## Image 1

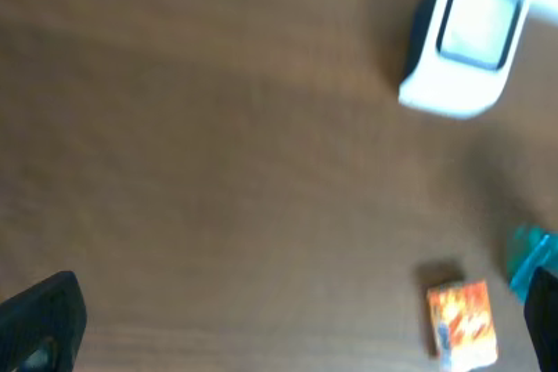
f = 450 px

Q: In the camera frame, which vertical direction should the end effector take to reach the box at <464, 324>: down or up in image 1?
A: down
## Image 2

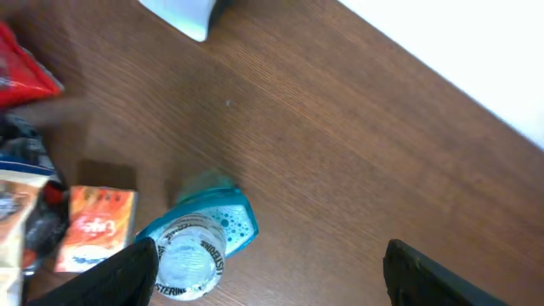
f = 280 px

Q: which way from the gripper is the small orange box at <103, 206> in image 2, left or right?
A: left
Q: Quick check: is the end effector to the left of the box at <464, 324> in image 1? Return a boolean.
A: true
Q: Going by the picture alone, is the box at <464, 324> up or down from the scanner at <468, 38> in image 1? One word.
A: down
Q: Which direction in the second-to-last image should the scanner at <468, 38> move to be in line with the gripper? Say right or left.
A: left
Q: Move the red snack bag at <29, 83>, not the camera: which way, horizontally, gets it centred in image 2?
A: right
